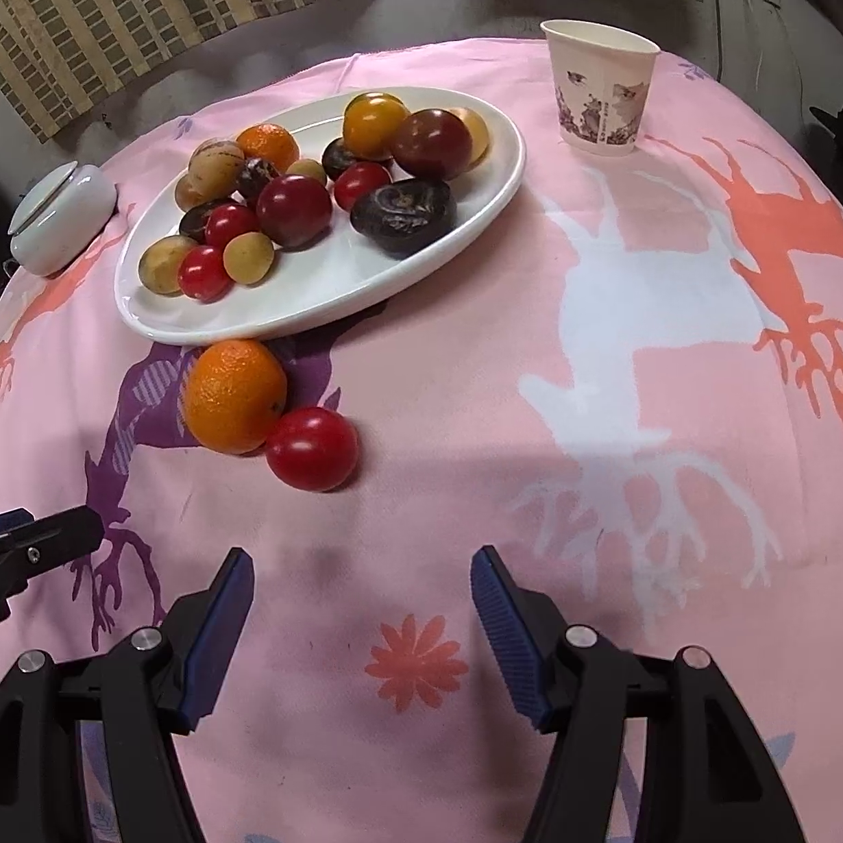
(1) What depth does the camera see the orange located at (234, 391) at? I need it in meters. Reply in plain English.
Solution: From where the picture was taken, the orange located at (234, 391) is about 0.143 meters away.
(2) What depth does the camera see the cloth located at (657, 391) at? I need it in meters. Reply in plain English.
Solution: From where the picture was taken, the cloth located at (657, 391) is about 0.130 meters away.
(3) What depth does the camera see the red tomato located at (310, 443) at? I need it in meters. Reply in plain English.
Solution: From where the picture was taken, the red tomato located at (310, 443) is about 0.140 meters away.
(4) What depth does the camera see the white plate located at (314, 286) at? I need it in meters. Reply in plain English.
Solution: From where the picture was taken, the white plate located at (314, 286) is about 0.192 meters away.
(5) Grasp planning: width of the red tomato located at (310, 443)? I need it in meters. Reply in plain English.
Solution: The red tomato located at (310, 443) is roughly 0.031 meters across.
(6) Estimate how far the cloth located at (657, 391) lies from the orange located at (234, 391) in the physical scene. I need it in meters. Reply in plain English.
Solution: The distance from the orange located at (234, 391) to the cloth located at (657, 391) is 0.156 meters.
